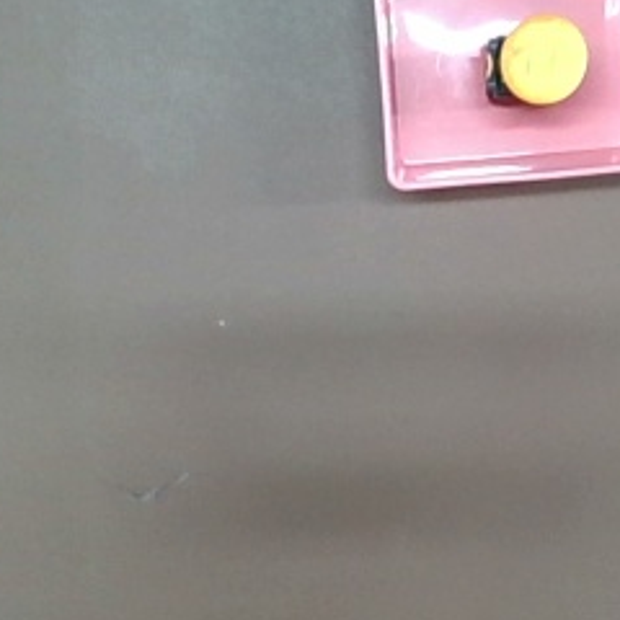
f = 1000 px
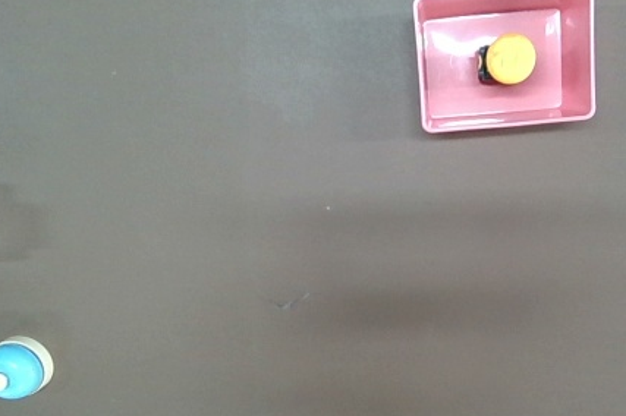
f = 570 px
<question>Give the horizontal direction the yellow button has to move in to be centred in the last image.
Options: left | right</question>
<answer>left</answer>
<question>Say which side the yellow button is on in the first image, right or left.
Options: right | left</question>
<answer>right</answer>
